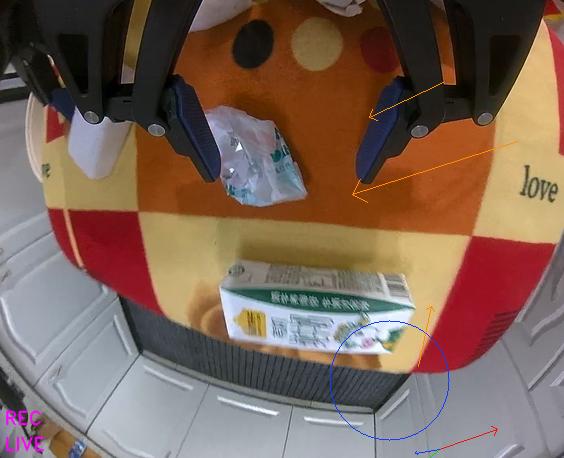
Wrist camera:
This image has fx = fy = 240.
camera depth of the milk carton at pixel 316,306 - 5.0 inches
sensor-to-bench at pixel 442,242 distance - 5.4 inches
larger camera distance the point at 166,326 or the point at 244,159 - the point at 166,326
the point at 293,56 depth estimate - 4.5 inches
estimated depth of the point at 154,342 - 42.6 inches
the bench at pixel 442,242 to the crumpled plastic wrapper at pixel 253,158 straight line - 5.2 inches
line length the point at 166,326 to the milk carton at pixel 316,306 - 44.0 inches
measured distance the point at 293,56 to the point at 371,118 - 2.6 inches
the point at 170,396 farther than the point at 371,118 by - 32.5 inches
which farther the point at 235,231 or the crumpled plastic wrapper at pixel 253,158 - the point at 235,231
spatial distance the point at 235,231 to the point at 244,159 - 2.1 inches
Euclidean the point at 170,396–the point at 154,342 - 12.3 inches
